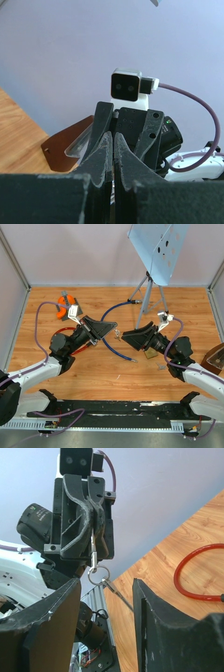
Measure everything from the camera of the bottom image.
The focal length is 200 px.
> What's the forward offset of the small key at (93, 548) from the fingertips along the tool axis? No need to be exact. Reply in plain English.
Looking down the gripper's axis, the fingertips are behind the small key at (93, 548) by 4 centimetres.
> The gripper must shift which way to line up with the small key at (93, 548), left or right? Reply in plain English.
With the gripper as reference, the small key at (93, 548) sits to the left.
